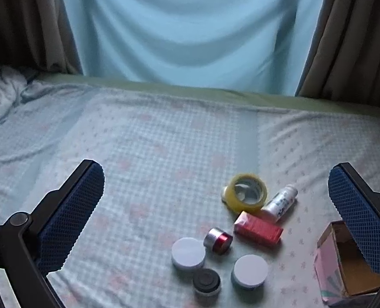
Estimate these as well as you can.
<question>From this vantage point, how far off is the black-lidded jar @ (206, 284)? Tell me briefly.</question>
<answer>Roughly 47.4 centimeters from the viewpoint.</answer>
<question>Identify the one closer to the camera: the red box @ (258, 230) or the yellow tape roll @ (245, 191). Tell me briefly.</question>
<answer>The red box sits closer.</answer>
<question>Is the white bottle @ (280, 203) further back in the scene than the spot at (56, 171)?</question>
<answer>Nope</answer>
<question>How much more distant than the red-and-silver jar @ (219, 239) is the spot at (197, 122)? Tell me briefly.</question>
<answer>32.0 centimeters farther.</answer>
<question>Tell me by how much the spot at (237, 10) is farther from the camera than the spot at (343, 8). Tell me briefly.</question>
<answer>I'd say 27.2 centimeters.</answer>
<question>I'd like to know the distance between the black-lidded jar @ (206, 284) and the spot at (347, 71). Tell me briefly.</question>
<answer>It's about 89.2 centimeters.</answer>
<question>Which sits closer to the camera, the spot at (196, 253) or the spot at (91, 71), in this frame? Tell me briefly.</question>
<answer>It looks like the spot at (196, 253) is nearer.</answer>
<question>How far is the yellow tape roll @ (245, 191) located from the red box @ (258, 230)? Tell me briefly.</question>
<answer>Best guess: 14.0 centimeters.</answer>
